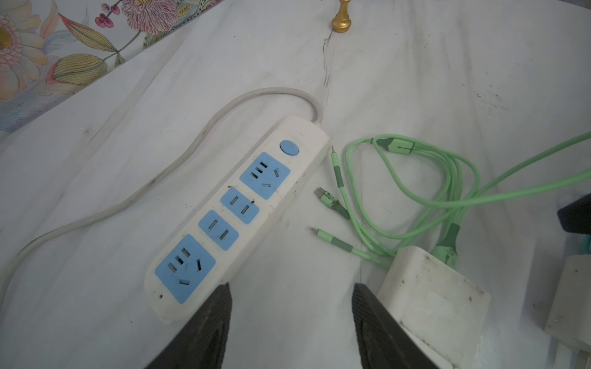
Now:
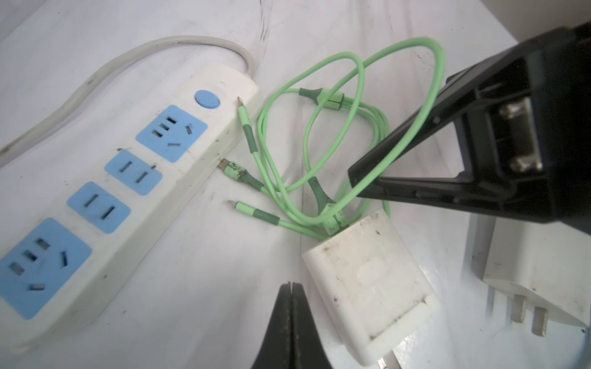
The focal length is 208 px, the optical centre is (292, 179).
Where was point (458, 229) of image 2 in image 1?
[518, 277]
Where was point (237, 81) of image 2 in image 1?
[311, 131]
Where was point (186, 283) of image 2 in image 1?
[271, 293]
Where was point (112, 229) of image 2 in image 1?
[227, 247]
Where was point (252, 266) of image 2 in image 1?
[321, 285]
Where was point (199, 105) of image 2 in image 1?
[283, 153]
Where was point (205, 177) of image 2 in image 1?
[284, 209]
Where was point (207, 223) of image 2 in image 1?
[285, 246]
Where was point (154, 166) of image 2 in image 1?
[253, 201]
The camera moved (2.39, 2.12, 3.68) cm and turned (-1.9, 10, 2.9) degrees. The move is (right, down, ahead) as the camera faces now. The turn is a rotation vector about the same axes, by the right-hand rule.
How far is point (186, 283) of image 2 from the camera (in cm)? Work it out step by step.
In image 1: (271, 293)
Lens distortion: small, but non-square pixels can throw off triangulation
Depth ≈ 12.7 cm
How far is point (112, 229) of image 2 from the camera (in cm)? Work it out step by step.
In image 1: (227, 247)
Lens distortion: small
With the camera's turn undone = (227, 247) rotated by (1.9, -10, -2.9) degrees = (189, 248)
Disparity in x = 189 - 112 = 77 px
Pixels from centre = 189 - 292 = -103 px
Depth = (focal length * move right - pixels from centre * move ahead) / disparity = (208 * 2.39 - (-103) * 3.68) / 77 = (497.12 - (-379.04)) / 77 = 876.16 / 77 = 11.4 cm
